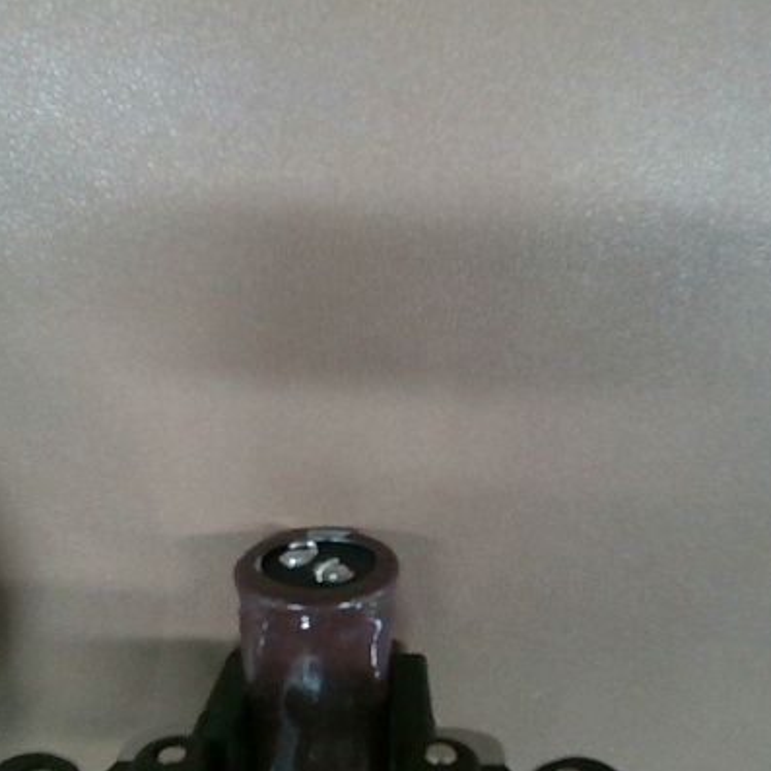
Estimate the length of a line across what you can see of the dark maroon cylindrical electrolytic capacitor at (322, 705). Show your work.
Physical span ≈ 2.4 cm
Endpoints: (253, 705), (385, 705)
Span in pixels = 385 - 253 = 132 px
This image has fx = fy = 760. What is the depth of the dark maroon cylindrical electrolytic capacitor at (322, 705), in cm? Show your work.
Distance = focal length * physical span / span in pixels = 760 * 2.4 / 132 = 13.8 cm
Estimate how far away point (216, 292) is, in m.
0.136
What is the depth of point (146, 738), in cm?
16.0
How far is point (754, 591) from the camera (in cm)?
16.4
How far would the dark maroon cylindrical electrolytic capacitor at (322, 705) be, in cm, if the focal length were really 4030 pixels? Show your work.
Distance = focal length * physical span / span in pixels = 4030 * 2.4 / 132 = 73.3 cm
